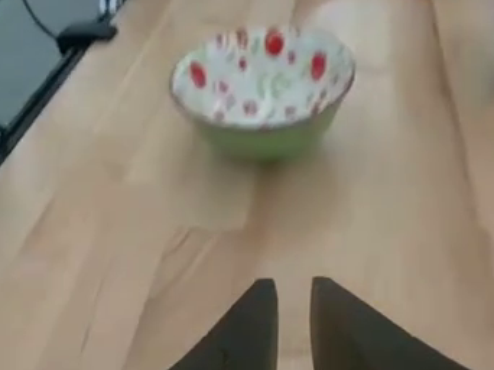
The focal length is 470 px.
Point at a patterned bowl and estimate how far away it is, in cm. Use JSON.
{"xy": [262, 83], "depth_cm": 34.7}
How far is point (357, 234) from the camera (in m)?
0.273
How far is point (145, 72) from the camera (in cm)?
41.4
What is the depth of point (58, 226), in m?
0.296
